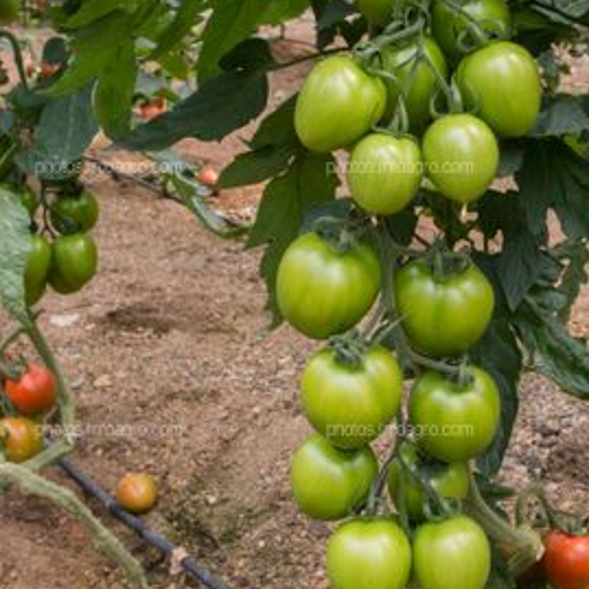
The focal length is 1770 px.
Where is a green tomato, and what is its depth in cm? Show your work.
Position in the image: (327, 285)
Edges: (276, 301), (379, 266)
Apparent size = √((379 - 276)² + (301 - 266)²) = 109 px
Actual size ≈ 5.9 cm
Distance from the camera = focal length × actual size / apparent size = 1770 × 5.9 / 109 = 95.8 cm
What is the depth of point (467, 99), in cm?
95.4
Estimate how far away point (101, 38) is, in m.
1.068
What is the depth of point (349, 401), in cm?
94.1
